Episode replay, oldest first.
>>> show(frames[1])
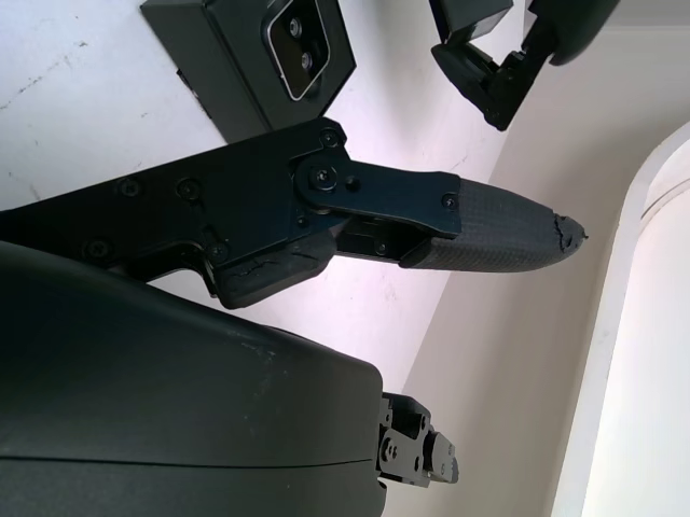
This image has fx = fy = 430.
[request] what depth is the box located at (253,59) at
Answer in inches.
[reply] approx. 6.9 inches
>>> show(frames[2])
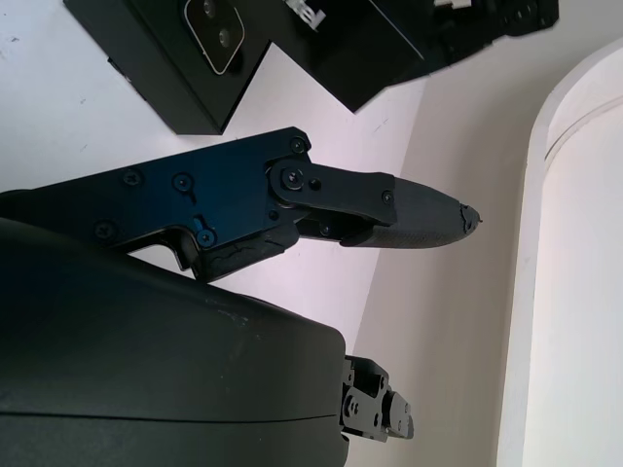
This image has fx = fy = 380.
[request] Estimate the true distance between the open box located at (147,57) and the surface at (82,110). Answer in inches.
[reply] approx. 1.6 inches
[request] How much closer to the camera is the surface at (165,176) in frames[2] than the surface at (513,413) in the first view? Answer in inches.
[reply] 23.6 inches
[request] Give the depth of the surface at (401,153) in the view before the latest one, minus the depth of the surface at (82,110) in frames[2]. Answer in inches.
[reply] 10.2 inches
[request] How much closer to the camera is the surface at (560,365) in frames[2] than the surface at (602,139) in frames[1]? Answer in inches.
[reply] 8.8 inches
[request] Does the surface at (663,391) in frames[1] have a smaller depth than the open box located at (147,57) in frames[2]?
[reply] no
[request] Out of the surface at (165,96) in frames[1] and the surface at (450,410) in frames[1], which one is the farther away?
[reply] the surface at (450,410) in frames[1]
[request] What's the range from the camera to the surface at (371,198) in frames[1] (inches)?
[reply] approx. 3.5 inches
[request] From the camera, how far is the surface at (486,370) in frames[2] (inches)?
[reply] approx. 25.4 inches
